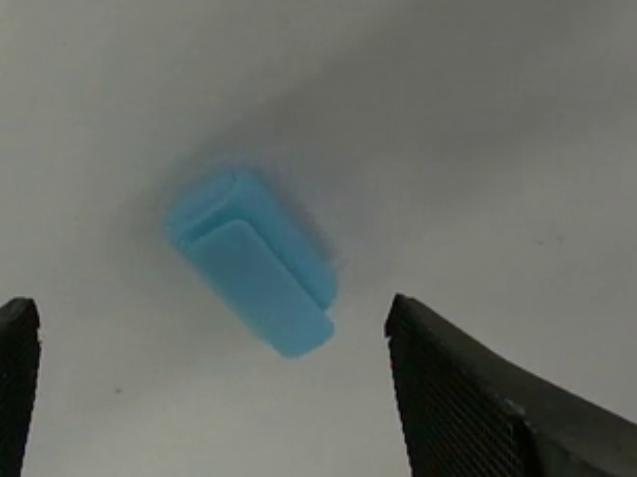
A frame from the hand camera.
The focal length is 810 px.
1. How far off is the point at (239,83) from whoever took this picture?
roughly 17.0 centimeters
2. How far off is the point at (409,322) from whoever took this picture?
roughly 13.9 centimeters
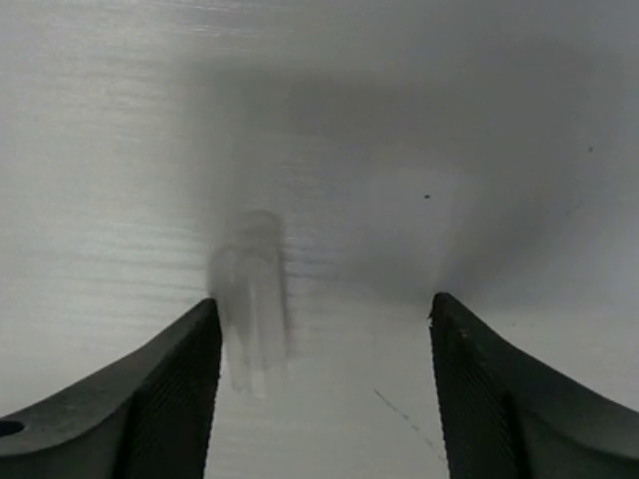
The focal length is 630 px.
3. How far off is the point at (119,164) from whoever took this picture?
roughly 12.7 centimeters
4. How far off is the point at (5,217) from whoever took this picture?
roughly 13.5 centimeters
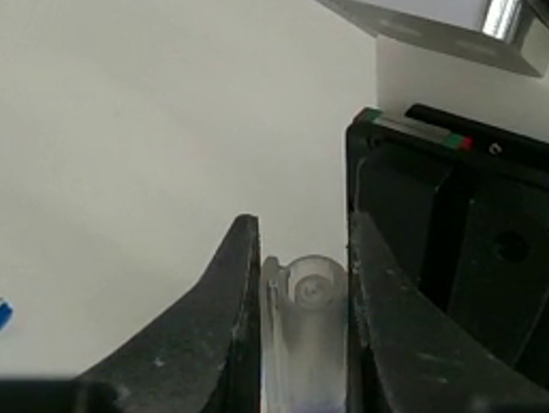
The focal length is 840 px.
5. How far off is the point at (221,206) from whoever took this picture?
roughly 55.5 centimeters
6. How far off is the point at (270,309) from whoever took this picture?
roughly 12.9 centimeters
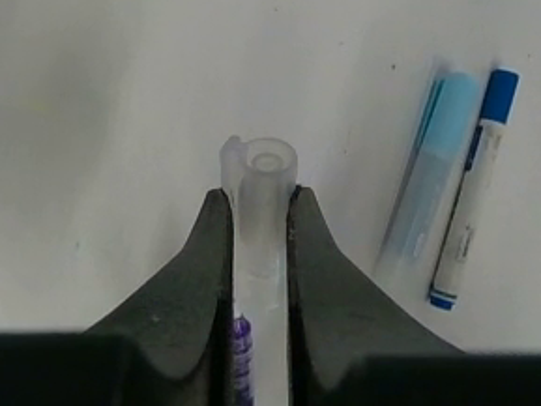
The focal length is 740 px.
7. How far off is the point at (92,199) from whoever took this picture?
roughly 23.7 centimeters
8. How far off is the point at (480,186) from whoever took this picture?
roughly 42.7 centimeters
